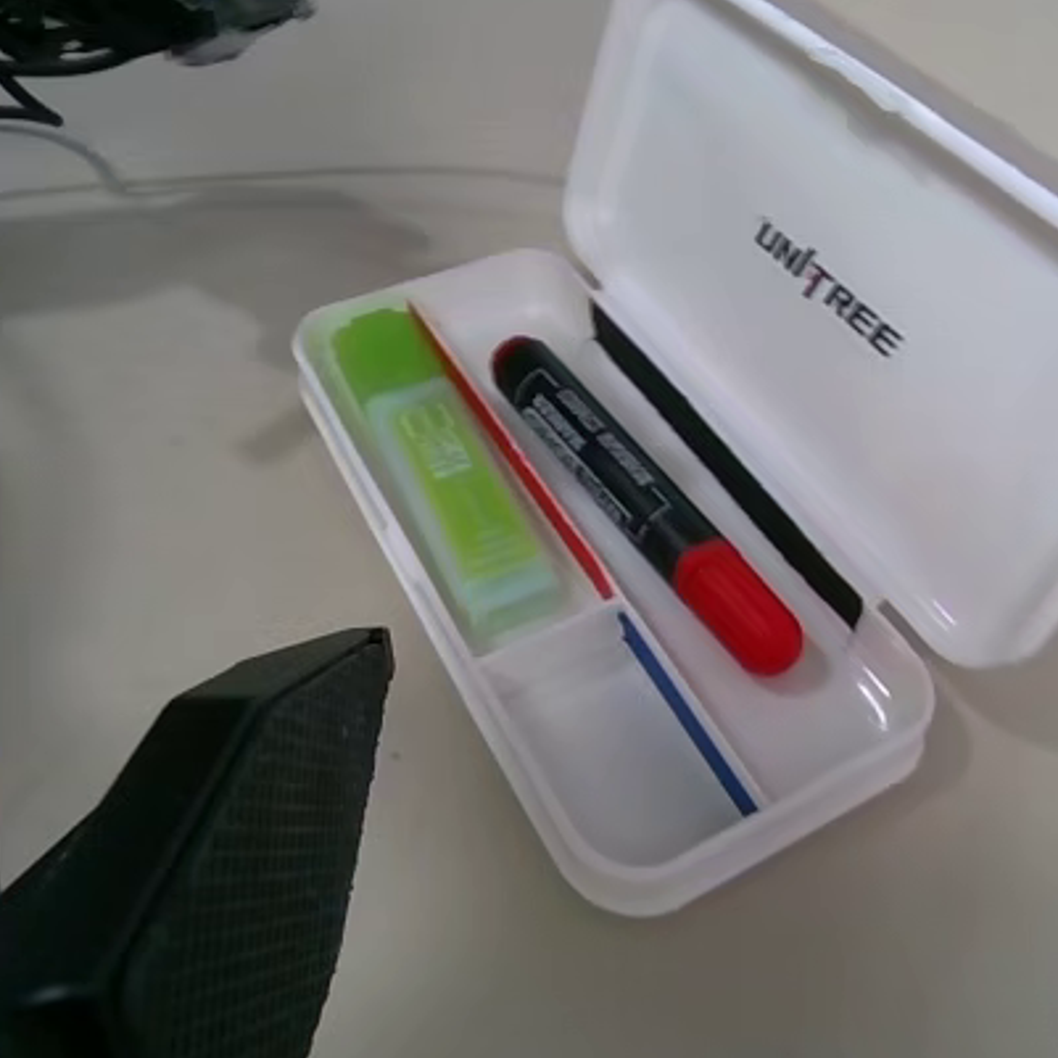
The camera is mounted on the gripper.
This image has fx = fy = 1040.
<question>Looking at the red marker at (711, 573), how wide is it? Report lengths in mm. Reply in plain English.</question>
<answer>16 millimetres wide.</answer>
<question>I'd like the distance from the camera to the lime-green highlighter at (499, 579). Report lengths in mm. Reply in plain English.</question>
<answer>It's roughly 238 millimetres from the lens.</answer>
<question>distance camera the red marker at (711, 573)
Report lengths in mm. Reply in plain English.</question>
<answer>I'd say 234 millimetres.</answer>
